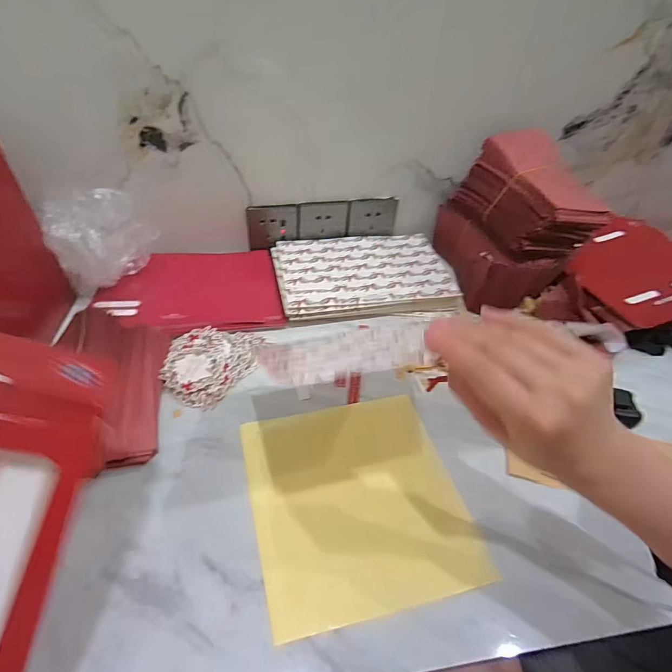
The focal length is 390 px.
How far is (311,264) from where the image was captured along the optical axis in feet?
2.096

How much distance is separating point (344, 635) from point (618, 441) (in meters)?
0.256

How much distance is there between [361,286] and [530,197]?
0.247 meters

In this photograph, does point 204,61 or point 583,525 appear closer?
point 583,525

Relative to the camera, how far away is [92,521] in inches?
14.16

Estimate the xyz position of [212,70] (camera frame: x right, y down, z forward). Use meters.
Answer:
(-0.166, -0.348, 0.514)

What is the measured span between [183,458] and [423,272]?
1.462 feet

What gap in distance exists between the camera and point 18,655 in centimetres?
21.6

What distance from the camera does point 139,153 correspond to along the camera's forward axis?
543 mm

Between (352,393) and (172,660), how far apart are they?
31.7 cm

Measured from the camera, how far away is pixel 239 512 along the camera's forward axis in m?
0.384

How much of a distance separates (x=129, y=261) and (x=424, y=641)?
581 millimetres

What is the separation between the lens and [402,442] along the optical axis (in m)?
0.449

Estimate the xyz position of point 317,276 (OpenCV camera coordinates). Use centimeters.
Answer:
(-3.3, -9.2, 61.8)

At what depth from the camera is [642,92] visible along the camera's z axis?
659 mm

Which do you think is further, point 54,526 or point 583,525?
point 583,525

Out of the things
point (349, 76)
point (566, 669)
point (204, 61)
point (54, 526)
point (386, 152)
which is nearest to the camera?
point (54, 526)

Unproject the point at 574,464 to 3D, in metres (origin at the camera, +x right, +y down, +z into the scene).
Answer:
(0.152, 0.084, 0.271)

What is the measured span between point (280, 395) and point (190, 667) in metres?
0.274

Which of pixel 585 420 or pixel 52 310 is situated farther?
pixel 52 310

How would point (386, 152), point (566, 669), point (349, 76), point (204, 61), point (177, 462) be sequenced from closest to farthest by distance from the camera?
point (177, 462) < point (204, 61) < point (349, 76) < point (386, 152) < point (566, 669)

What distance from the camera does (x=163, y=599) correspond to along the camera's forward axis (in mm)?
325

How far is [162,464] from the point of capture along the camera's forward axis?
1.331 feet
